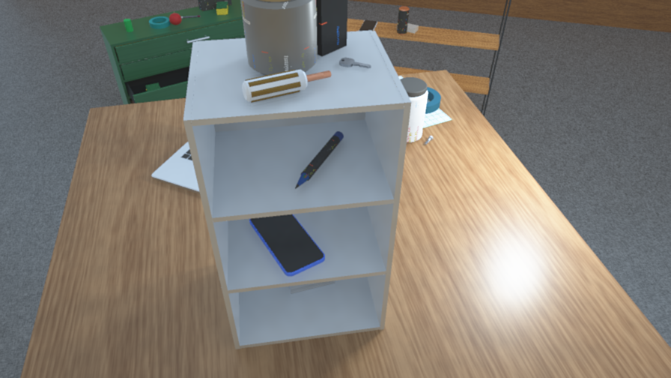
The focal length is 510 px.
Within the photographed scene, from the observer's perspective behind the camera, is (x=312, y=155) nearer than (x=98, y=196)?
Yes

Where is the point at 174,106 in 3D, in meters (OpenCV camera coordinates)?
(-0.458, -0.233, 1.435)

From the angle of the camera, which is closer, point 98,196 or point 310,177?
point 310,177

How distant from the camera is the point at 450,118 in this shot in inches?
55.08

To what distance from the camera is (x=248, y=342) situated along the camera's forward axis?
2.824 feet

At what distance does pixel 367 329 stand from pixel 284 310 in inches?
6.00

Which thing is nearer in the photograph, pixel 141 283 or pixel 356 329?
pixel 356 329

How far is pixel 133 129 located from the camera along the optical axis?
1.350 meters

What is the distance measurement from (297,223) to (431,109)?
0.705m

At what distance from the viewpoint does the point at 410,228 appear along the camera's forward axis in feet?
3.537

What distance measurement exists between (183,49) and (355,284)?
2.215 meters

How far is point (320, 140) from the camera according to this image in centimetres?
78.8

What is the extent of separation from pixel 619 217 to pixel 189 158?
6.729 ft

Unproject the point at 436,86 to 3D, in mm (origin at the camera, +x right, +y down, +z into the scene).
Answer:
(307, -309, 1528)

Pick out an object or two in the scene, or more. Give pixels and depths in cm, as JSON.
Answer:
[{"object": "marker", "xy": [320, 158], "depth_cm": 73.1}, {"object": "key", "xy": [351, 63], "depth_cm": 65.2}, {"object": "screwdriver", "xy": [278, 84], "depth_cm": 57.9}, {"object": "phone", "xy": [287, 243], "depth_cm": 81.7}]

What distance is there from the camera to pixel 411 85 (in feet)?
4.040

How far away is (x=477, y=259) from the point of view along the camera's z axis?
3.323 ft

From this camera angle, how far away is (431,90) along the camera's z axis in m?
1.462
